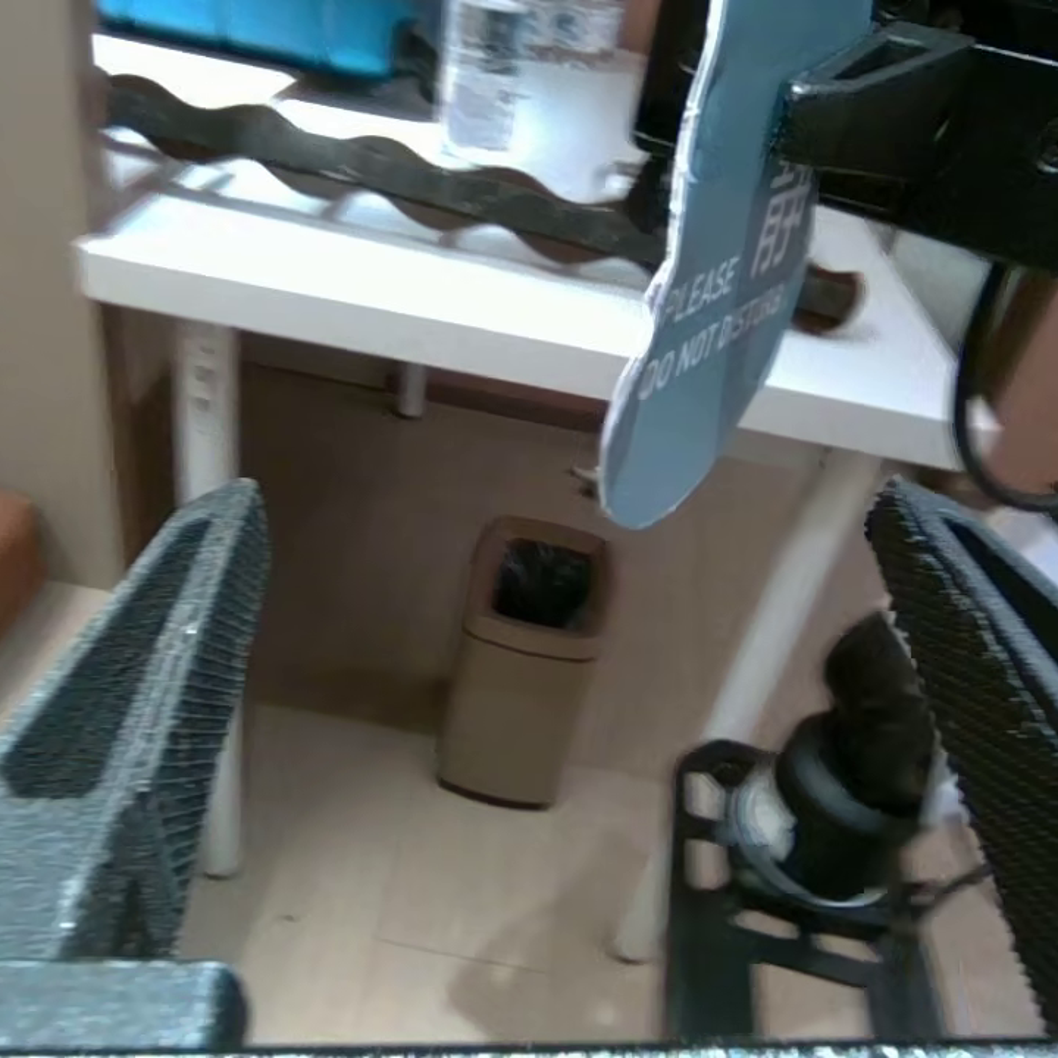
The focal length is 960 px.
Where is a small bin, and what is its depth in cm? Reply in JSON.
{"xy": [526, 660], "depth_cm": 104.7}
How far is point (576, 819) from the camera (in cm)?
119.4
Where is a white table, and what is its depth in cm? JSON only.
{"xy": [457, 307], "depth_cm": 60.4}
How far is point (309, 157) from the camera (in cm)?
66.5
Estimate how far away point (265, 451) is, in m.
1.673
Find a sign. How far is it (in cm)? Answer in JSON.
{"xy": [725, 294], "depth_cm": 16.1}
